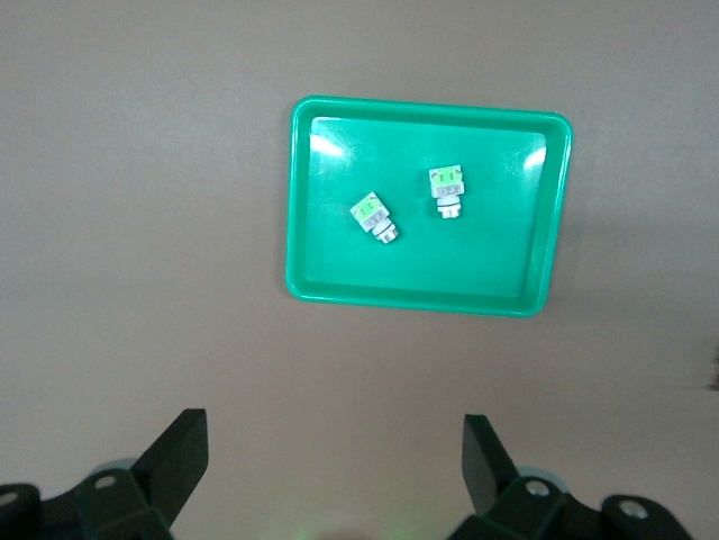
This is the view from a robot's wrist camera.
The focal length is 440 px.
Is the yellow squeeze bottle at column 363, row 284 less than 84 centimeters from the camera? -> I can't answer that: there isn't a yellow squeeze bottle in the photo.
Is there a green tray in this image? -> Yep
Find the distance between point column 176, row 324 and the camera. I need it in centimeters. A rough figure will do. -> 61 centimeters
